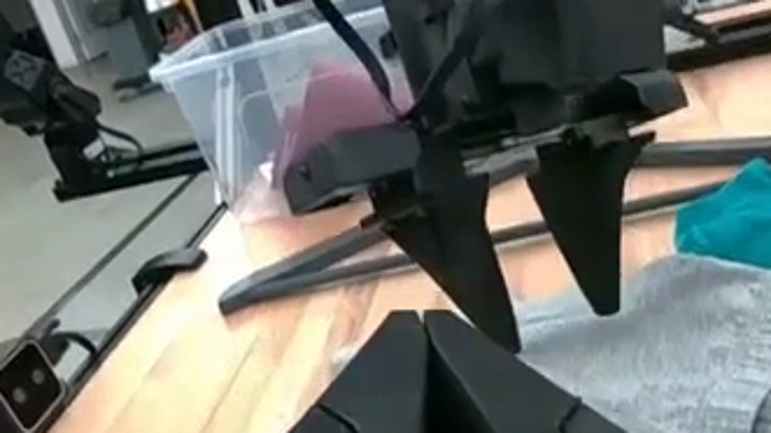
Q: Sideways move to line up with the grey cloth at (716, 359), please. Answer in mm. No need to be exact. Leave out the unit. Positive means right.
A: +146
Q: In the wrist cam, what up/down offset separates the end effector's pointing axis from the grey cloth at (716, 359), in mm? No need to be exact. Leave out the unit. Count up as positive.
A: -112
